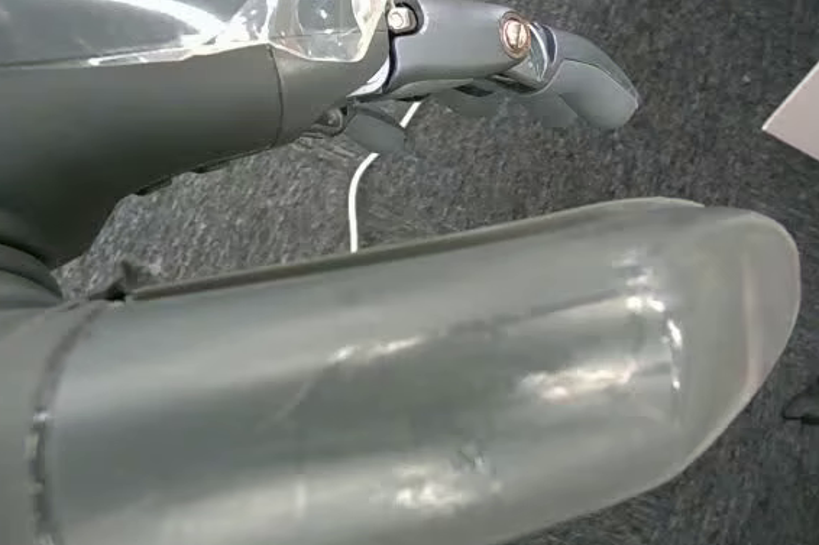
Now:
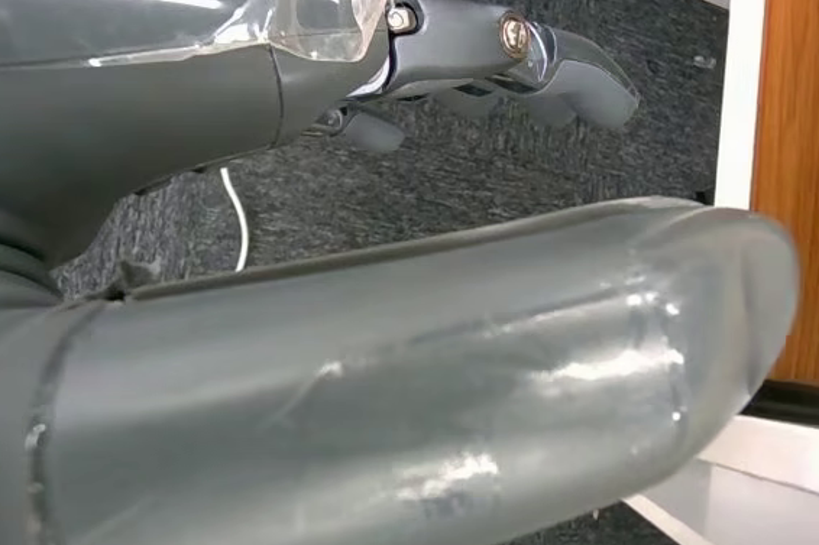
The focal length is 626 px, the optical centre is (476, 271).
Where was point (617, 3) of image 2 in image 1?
[763, 169]
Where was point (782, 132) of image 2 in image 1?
out of view
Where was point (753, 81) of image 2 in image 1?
out of view
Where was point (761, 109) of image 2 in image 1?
out of view
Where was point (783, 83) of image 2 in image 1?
out of view
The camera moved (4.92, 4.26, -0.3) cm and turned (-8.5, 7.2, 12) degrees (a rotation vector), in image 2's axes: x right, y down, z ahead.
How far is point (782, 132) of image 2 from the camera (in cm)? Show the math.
Same point in image 1: out of view, so can't triangulate
Depth by eye ≈ 21.1 cm
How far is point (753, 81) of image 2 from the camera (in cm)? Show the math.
Same point in image 1: out of view, so can't triangulate
Depth by eye ≈ 21.1 cm
